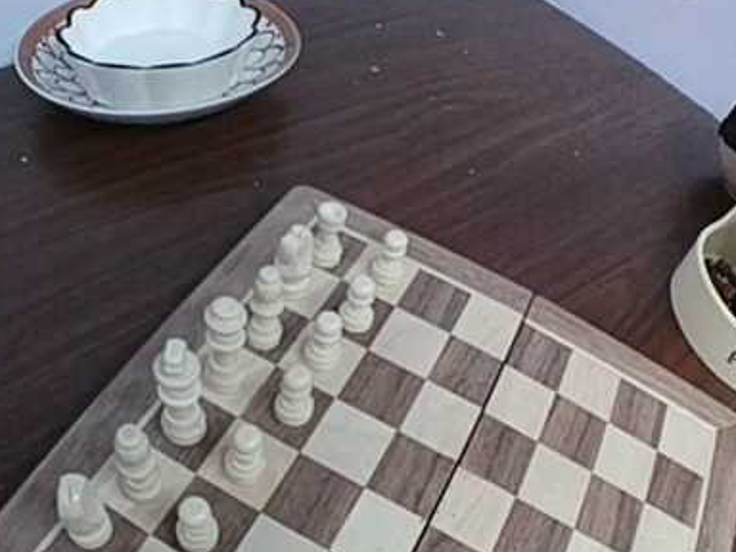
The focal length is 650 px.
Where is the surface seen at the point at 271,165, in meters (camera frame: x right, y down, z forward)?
(-0.061, -0.071, 0.405)

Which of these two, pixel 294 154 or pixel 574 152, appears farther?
pixel 574 152

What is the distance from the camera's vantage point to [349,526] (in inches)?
9.14

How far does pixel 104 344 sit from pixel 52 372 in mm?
29

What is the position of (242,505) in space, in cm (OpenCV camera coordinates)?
(-4.7, 8.6, 23.0)

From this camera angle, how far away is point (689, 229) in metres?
0.46

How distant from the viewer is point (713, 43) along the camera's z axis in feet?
2.09

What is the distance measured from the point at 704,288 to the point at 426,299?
18.2 centimetres

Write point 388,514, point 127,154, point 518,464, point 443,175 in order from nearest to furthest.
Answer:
point 388,514 < point 518,464 < point 127,154 < point 443,175

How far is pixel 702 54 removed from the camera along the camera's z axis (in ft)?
2.15

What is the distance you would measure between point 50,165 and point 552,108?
39.6cm

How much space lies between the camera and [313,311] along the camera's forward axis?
300 millimetres

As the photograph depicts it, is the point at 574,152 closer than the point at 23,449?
No

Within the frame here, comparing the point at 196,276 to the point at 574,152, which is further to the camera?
the point at 574,152

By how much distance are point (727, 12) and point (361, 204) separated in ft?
1.72

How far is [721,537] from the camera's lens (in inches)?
10.20

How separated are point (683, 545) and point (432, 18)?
52.3 cm

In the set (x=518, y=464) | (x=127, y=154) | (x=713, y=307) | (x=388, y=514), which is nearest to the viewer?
(x=388, y=514)

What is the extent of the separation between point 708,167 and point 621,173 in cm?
11.8

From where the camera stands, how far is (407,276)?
326 millimetres

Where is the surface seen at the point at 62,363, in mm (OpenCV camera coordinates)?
(-146, 39, 282)

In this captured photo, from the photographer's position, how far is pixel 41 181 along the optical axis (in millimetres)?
364

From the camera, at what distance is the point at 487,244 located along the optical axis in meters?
0.39
